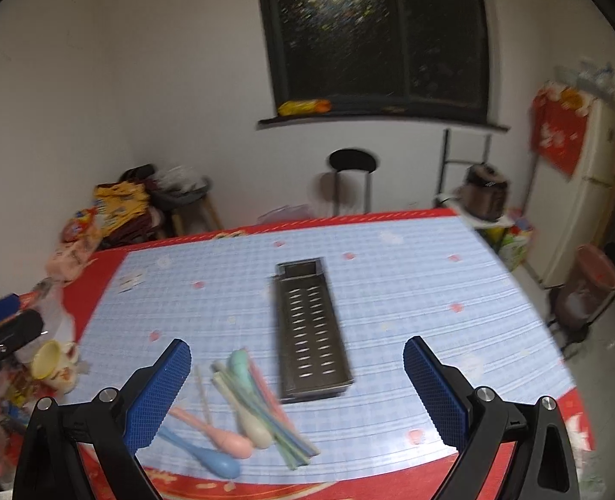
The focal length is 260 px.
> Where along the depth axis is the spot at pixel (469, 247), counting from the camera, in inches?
roughly 23.5 in
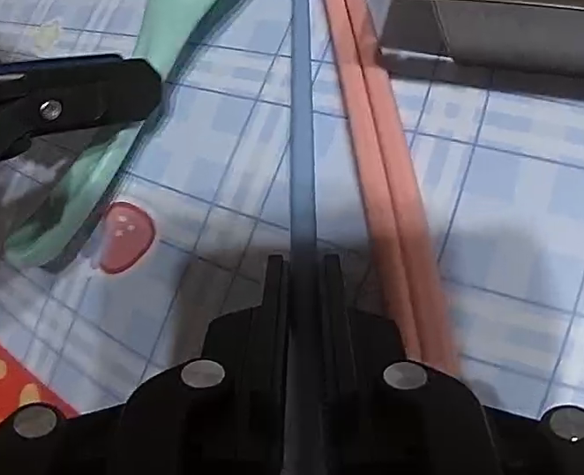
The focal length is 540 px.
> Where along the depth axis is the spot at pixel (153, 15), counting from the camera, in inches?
roughly 6.1 in
